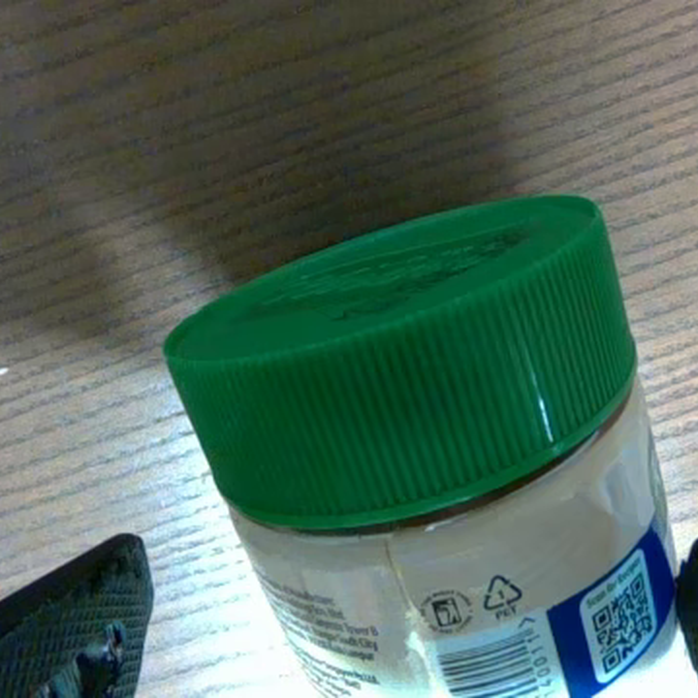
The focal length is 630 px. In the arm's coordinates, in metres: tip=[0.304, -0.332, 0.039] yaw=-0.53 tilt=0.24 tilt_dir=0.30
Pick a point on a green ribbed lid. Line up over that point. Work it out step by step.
Green ribbed lid: at (406, 359)
Where the gripper would land: (404, 573)
Error right in the picture ≈ -0.002 m
Error up in the picture ≈ 0.039 m
Picture right, in the arm's axes = (cos(yaw), sin(yaw)) = (cos(-0.53), sin(-0.53)) = (0.863, -0.506)
Picture up, in the arm's axes = (-sin(yaw), cos(yaw)) = (0.506, 0.863)
Move = error right * picture right + error up * picture up = -0.002 * (0.863, -0.506) + 0.039 * (0.506, 0.863) = (0.018, 0.035) m
New position = tip + move = (0.304, -0.332) + (0.018, 0.035) = (0.322, -0.297) m
Length of the move = sqrt(0.018^2 + 0.035^2) = 0.039 m
Lined up to begin with (within 0.02 m)? 0.039 >= 0.02, so no
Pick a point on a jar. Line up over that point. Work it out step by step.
Jar: at (425, 487)
Where the gripper would land: (404, 573)
Error right in the picture ≈ 0.000 m
Error up in the picture ≈ 0.024 m
Picture right, in the arm's axes = (cos(yaw), sin(yaw)) = (cos(-0.53), sin(-0.53)) = (0.863, -0.506)
Picture up, in the arm's axes = (-sin(yaw), cos(yaw)) = (0.506, 0.863)
Move = error right * picture right + error up * picture up = 0.000 * (0.863, -0.506) + 0.024 * (0.506, 0.863) = (0.012, 0.021) m
New position = tip + move = (0.304, -0.332) + (0.012, 0.021) = (0.316, -0.311) m
Length of the move = sqrt(0.012^2 + 0.021^2) = 0.024 m
Lined up to begin with (within 0.02 m)? 0.024 >= 0.02, so no
